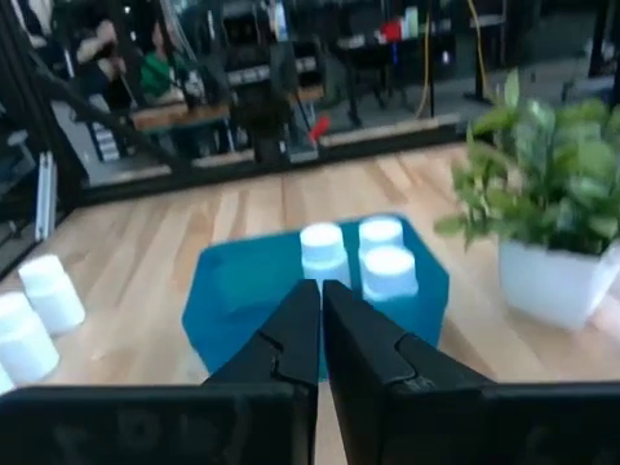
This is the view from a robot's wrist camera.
Width of the round white cap at column 320, row 237 please. Measure in cm. Around 3.5 cm
Give an estimate of the distance between the potted plant at column 550, row 195 and the round white cap at column 320, row 237. Measure in cm. Around 17.2 cm
What's the distance from my viewpoint to the round white cap at column 320, row 237? Measure in cm. Around 36.4 cm
